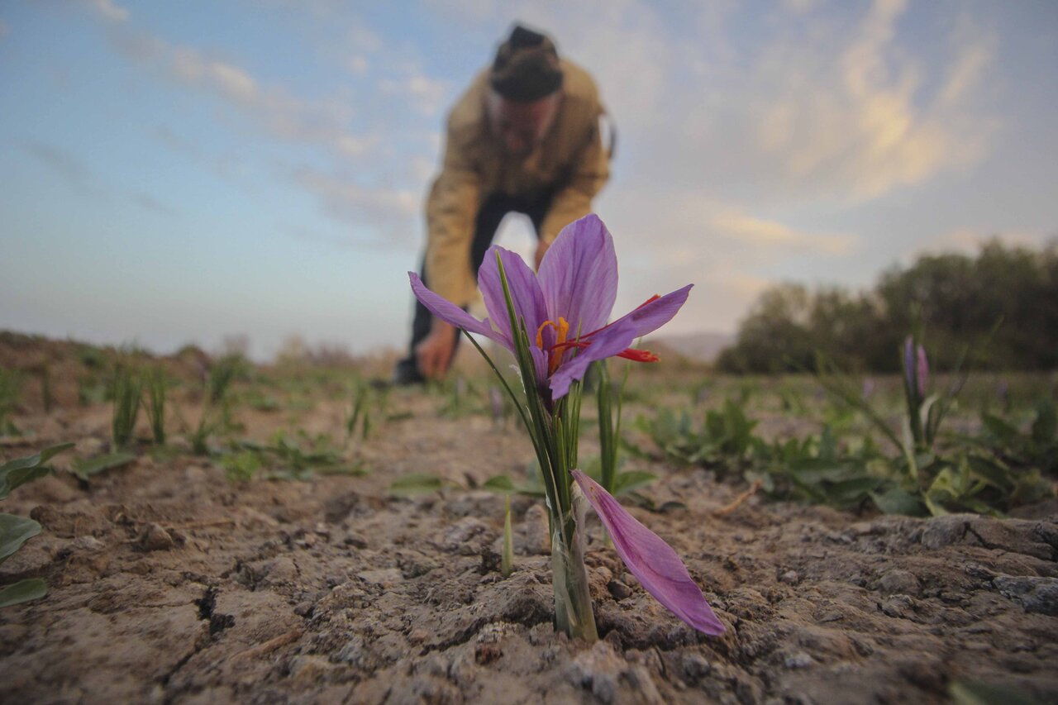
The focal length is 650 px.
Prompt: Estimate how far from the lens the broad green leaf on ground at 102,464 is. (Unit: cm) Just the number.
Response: 36.2

